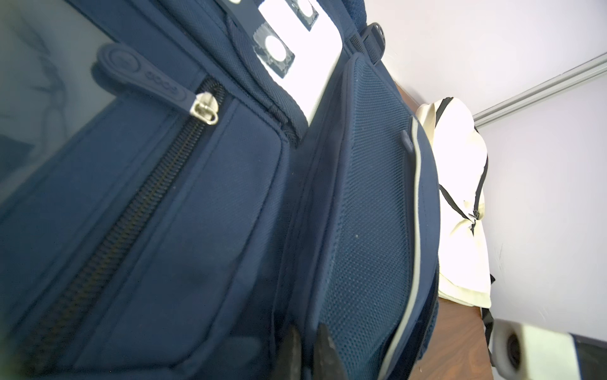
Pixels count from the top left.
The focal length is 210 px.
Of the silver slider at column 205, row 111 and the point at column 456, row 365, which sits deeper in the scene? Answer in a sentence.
For the silver slider at column 205, row 111 versus the point at column 456, row 365, the deeper object is the point at column 456, row 365.
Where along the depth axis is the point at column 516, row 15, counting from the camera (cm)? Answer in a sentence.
The camera is separated from the point at column 516, row 15 by 39.6 cm.
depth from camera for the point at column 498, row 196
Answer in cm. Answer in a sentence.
The camera sees the point at column 498, row 196 at a depth of 53.4 cm.
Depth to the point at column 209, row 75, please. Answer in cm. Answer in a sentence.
The point at column 209, row 75 is at a depth of 10.1 cm.
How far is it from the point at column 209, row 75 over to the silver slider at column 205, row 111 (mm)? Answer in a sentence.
As the crow flies, the point at column 209, row 75 to the silver slider at column 205, row 111 is 20 mm.
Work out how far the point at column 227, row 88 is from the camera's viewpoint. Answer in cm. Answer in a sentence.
The point at column 227, row 88 lies at roughly 10.4 cm from the camera.
